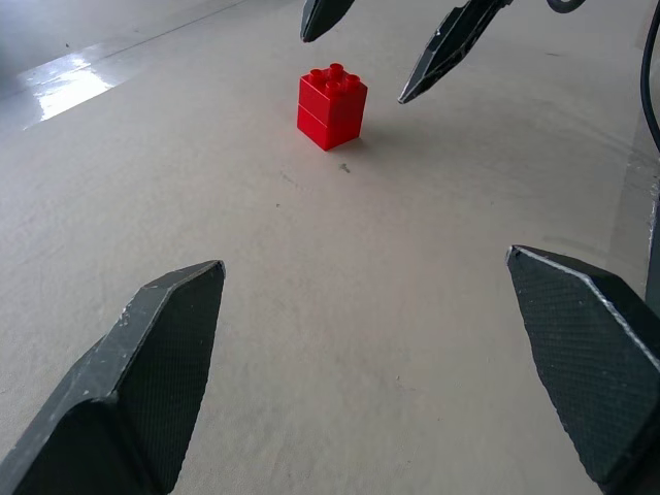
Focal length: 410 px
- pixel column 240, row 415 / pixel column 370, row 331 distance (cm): 6.3
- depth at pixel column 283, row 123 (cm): 26.9
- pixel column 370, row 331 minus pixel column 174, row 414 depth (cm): 10.6
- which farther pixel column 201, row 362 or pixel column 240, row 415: pixel column 240, row 415
